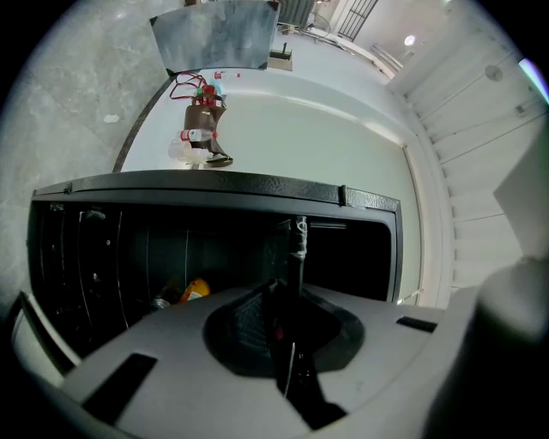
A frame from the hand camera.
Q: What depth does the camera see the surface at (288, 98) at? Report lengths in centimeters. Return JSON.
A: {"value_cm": 90.2}
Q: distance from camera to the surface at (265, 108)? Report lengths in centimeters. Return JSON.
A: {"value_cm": 84.1}
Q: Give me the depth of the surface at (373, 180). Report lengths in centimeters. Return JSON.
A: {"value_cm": 93.3}
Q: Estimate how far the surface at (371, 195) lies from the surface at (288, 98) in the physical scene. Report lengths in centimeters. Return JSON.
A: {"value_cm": 129.3}
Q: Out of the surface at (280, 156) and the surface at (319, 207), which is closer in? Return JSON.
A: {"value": "surface at (319, 207)"}
